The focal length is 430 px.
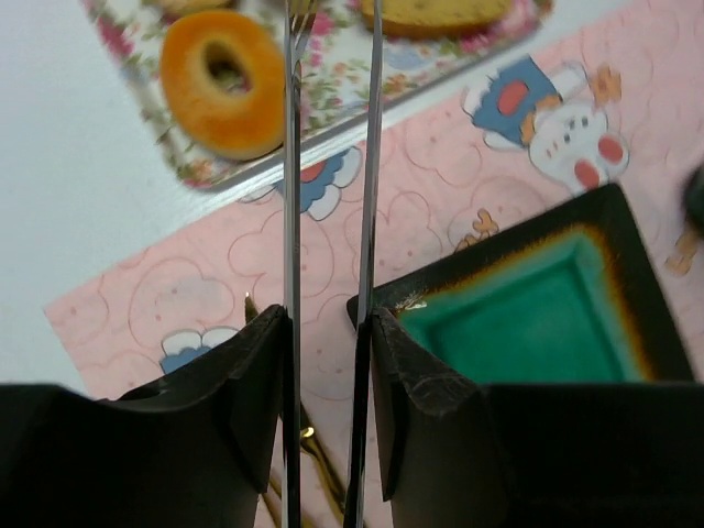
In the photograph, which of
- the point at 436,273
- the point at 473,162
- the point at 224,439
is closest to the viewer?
the point at 224,439

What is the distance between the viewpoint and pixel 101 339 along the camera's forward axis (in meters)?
0.303

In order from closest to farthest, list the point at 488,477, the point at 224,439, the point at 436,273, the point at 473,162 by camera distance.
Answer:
the point at 488,477 → the point at 224,439 → the point at 436,273 → the point at 473,162

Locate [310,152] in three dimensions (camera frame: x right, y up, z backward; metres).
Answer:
(-0.023, 0.082, -0.306)

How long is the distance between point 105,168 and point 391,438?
293 mm

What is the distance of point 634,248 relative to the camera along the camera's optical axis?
0.973 ft

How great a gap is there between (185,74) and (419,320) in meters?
0.218

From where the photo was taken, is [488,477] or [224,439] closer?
[488,477]

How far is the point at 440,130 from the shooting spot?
1.016 feet

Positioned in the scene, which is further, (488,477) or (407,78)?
(407,78)

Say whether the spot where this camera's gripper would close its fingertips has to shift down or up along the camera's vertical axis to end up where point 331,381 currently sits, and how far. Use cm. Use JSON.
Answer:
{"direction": "down", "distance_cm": 6.5}

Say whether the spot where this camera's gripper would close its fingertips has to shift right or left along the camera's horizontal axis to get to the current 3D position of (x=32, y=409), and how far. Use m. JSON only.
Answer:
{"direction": "left", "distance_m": 0.020}

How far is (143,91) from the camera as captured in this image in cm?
29.6

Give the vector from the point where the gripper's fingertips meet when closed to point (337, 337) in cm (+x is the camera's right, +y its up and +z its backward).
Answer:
(0.1, -3.3, -16.1)

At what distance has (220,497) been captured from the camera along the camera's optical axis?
0.077 meters

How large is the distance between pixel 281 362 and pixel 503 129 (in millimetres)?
254

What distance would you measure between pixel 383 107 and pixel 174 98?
14.0 centimetres

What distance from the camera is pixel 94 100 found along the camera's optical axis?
29.8 centimetres

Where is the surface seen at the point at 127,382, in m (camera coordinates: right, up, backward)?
(-0.154, -0.081, -0.305)

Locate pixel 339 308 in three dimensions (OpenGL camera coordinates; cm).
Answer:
(-0.3, -2.9, -31.0)

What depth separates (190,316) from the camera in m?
0.306

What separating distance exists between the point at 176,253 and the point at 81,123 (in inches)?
4.39

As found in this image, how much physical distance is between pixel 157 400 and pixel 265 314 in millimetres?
67

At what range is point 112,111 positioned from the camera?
0.299 m

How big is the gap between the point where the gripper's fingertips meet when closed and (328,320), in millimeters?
162

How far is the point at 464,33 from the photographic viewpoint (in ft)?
0.994

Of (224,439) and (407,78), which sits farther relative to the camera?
(407,78)
